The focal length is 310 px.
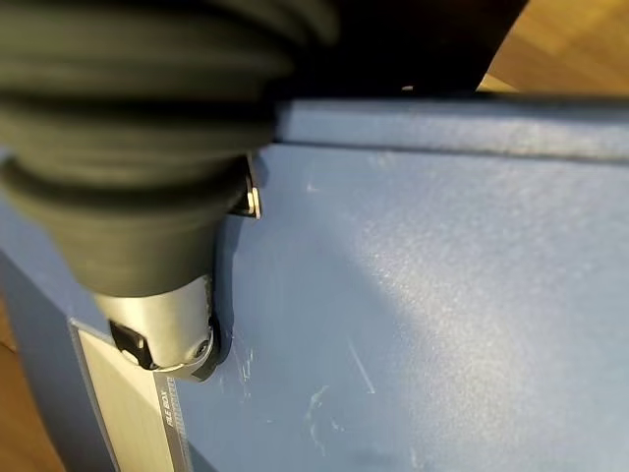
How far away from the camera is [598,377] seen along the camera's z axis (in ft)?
0.222

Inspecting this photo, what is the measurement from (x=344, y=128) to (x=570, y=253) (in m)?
0.062

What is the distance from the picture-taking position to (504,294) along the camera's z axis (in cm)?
7.1

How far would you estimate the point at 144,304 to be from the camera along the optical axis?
98 millimetres

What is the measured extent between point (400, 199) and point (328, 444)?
0.080 metres

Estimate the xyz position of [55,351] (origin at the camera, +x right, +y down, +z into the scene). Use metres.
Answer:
(-0.151, 0.063, 0.194)

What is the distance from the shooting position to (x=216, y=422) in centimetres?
13.2

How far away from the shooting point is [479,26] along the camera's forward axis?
0.085 m

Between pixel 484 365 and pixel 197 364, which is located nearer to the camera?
pixel 484 365

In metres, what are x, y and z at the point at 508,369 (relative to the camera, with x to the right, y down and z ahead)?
(0.050, 0.028, 0.074)

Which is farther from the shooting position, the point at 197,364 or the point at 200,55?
the point at 197,364

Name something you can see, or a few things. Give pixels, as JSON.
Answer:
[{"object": "blue cover", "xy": [423, 295]}]

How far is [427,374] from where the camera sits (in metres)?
0.076

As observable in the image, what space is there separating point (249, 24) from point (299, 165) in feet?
0.102

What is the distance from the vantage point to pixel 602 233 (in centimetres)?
6.0

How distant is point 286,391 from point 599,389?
8.0 cm

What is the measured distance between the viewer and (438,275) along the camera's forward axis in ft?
0.240

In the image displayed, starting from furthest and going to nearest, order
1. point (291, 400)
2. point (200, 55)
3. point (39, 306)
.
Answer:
point (39, 306)
point (291, 400)
point (200, 55)
